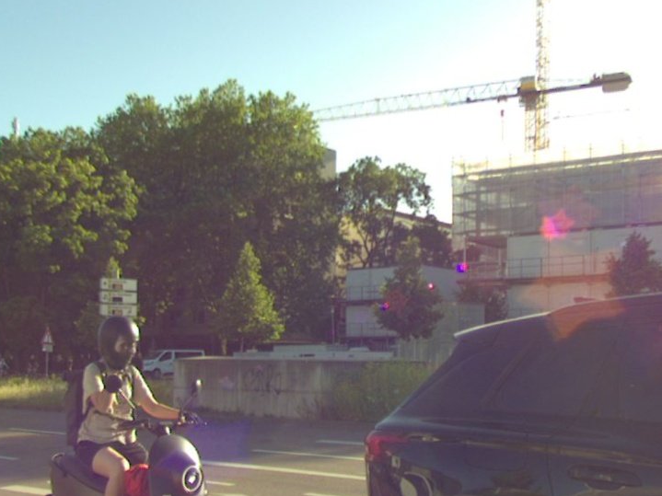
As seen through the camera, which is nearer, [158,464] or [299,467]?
[158,464]

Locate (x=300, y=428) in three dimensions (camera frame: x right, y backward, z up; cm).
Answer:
(-55, -1604, -311)

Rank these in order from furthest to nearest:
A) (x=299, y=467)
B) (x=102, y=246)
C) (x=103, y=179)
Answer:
1. (x=103, y=179)
2. (x=102, y=246)
3. (x=299, y=467)

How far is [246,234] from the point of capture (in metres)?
78.9

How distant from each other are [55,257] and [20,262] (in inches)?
111

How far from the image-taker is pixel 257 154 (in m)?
80.1

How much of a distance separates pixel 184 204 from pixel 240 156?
6.29m

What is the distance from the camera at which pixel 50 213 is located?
64638 millimetres

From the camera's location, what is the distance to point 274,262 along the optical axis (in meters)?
79.6

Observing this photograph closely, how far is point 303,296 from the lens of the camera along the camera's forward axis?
79367mm

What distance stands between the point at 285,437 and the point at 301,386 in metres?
1.97

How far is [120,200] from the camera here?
216ft

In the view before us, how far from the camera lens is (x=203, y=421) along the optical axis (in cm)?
565

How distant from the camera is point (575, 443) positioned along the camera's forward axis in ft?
10.3

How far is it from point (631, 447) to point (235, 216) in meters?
71.6

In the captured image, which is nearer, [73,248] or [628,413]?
[628,413]

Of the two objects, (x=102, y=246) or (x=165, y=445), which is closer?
(x=165, y=445)

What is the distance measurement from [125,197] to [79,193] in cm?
525

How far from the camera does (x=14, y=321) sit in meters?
58.5

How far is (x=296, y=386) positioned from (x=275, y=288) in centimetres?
6334

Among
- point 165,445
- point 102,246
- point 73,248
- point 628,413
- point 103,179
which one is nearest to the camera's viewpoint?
point 628,413

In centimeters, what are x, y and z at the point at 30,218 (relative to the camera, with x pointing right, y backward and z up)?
(-2042, -6180, 193)

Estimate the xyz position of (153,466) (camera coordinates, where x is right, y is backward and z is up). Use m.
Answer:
(-1.14, -5.74, -1.36)
